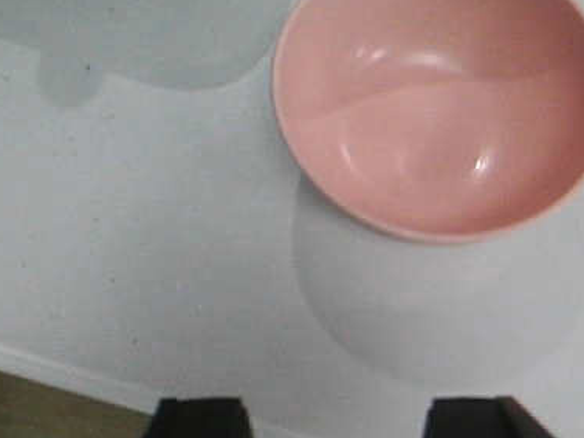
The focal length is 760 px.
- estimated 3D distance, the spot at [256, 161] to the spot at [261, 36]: 66 mm.
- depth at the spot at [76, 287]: 335 mm.
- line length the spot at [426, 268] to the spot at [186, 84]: 143 mm.
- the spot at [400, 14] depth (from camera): 342 mm.
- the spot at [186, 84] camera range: 368 mm.
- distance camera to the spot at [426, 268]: 338 mm.
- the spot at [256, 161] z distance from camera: 355 mm.
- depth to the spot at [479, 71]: 355 mm.
